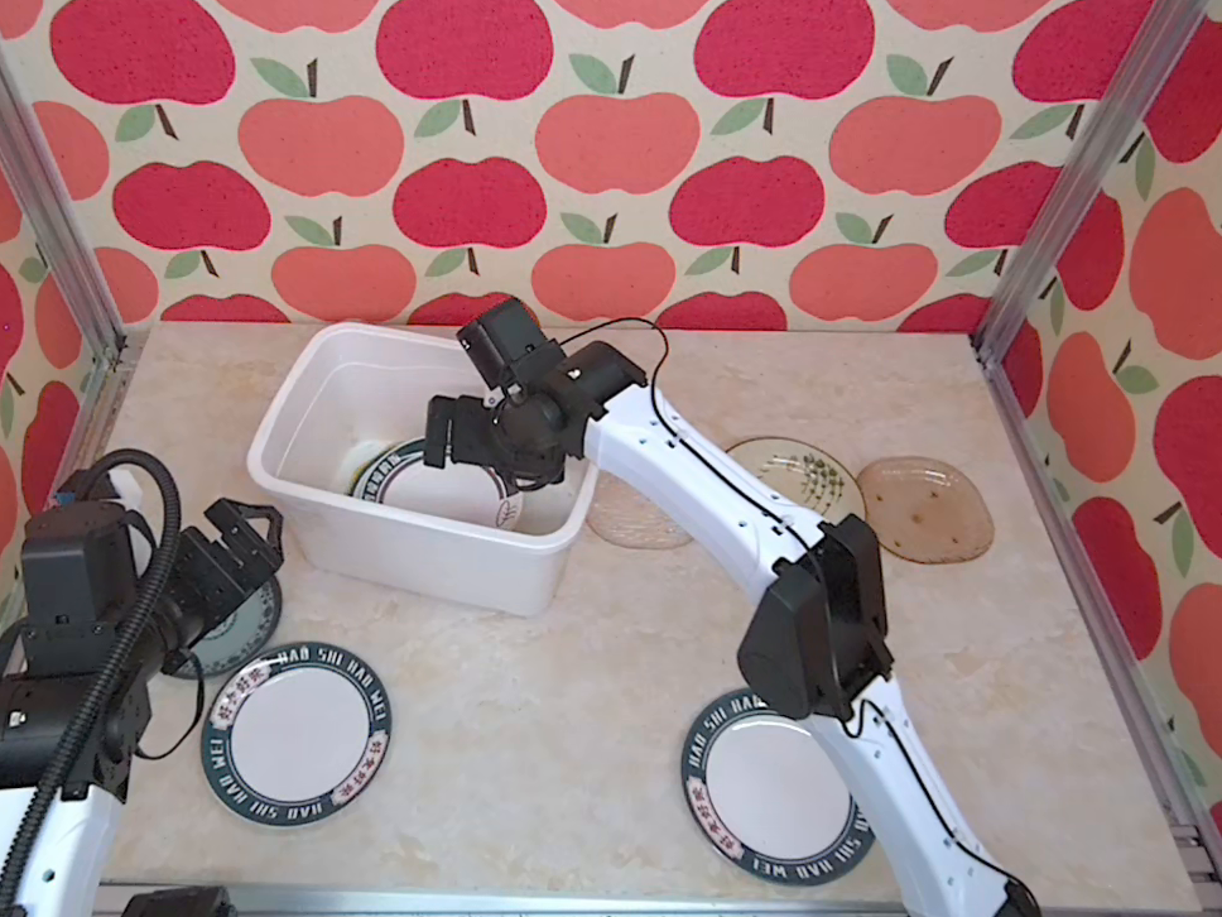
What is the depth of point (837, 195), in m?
1.108
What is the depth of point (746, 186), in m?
1.106
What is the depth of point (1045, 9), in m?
0.941
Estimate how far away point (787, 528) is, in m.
0.618
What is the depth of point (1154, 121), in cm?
97.9
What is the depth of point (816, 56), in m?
0.988
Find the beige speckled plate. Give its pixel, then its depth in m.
(925, 509), 1.069 m
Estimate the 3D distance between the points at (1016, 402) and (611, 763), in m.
0.766
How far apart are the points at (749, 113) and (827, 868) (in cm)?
77.4
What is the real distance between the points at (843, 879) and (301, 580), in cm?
59.7
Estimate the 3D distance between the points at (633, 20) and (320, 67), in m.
0.335
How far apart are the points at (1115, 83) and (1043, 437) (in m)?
0.421
